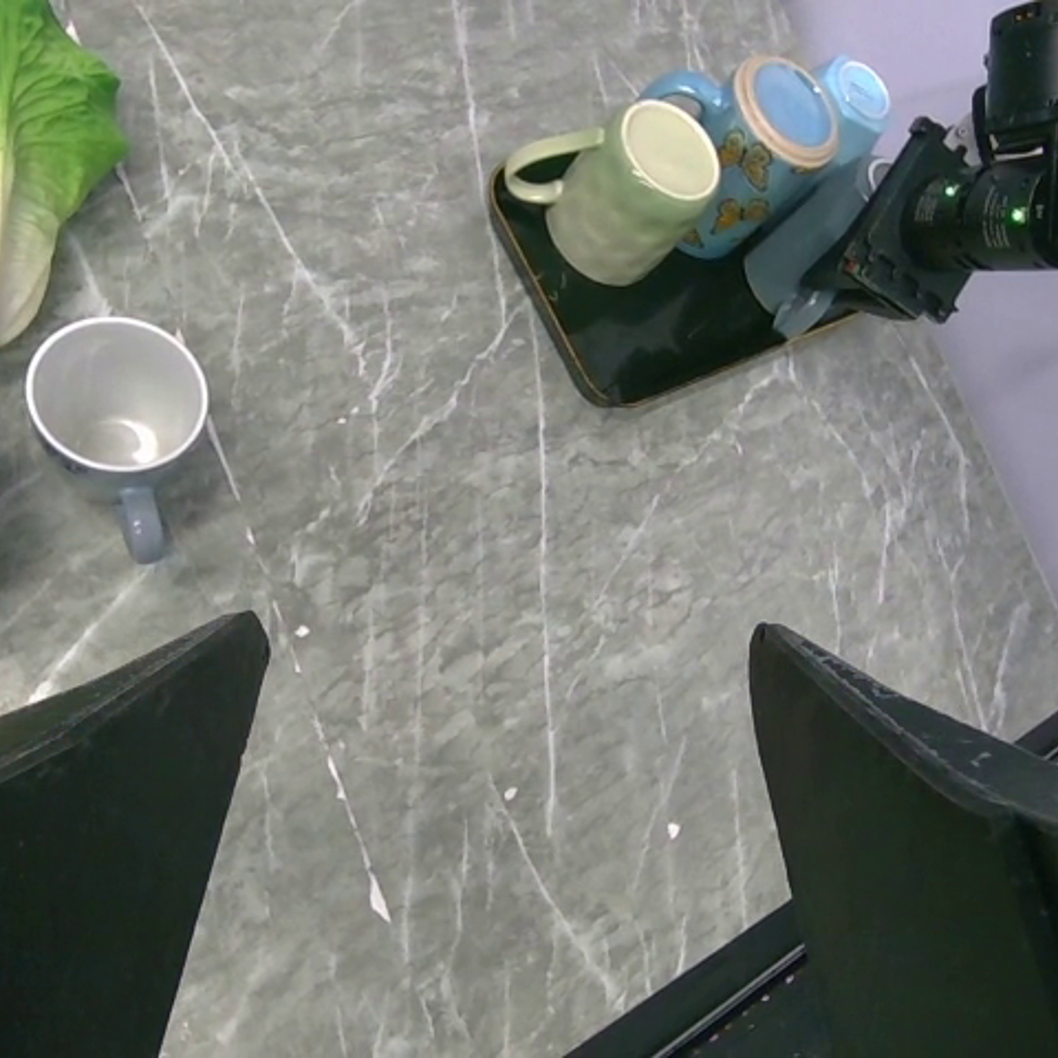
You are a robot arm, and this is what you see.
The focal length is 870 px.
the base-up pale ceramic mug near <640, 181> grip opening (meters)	0.12
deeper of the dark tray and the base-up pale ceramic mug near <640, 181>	dark tray
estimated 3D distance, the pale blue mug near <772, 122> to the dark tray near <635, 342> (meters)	0.16
